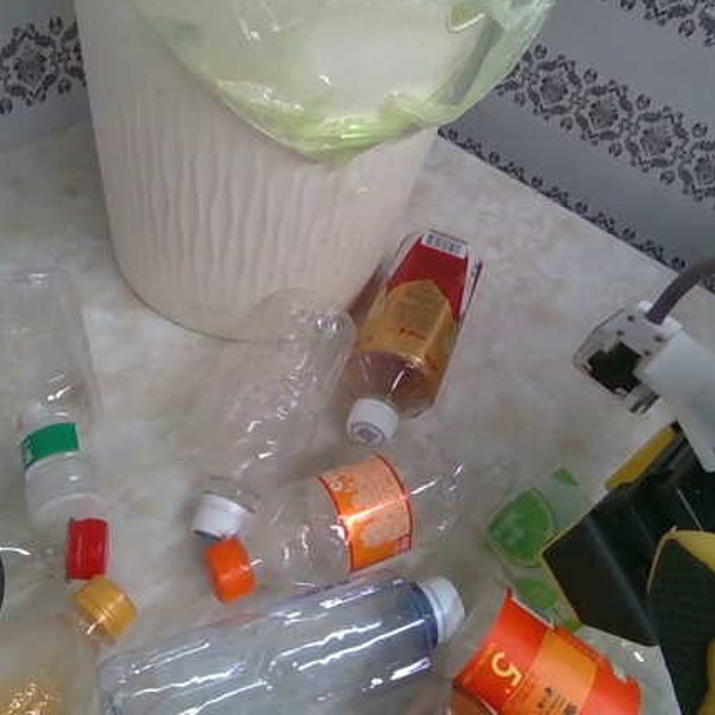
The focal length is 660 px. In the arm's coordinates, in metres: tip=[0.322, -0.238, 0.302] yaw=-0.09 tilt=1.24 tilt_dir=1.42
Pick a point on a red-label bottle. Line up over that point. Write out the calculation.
Red-label bottle: at (418, 323)
Where the gripper would land: below the image
Gap right in the image ≈ 0.101 m
Gap up in the image ≈ 0.270 m
Image right, in the arm's axes = (cos(yaw), sin(yaw)) = (cos(-0.09), sin(-0.09)) = (0.996, -0.090)
Image up, in the arm's axes = (-sin(yaw), cos(yaw)) = (0.090, 0.996)
Move = gap right * image right + gap up * image up = 0.101 * (0.996, -0.090) + 0.270 * (0.090, 0.996) = (0.125, 0.260) m
Target = tip + move = (0.322, -0.238) + (0.125, 0.260) = (0.447, 0.022) m
Length of the move = sqrt(0.125^2 + 0.260^2) = 0.288 m
Lined up before the move (within 0.02 m)? 0.288 >= 0.02, so no
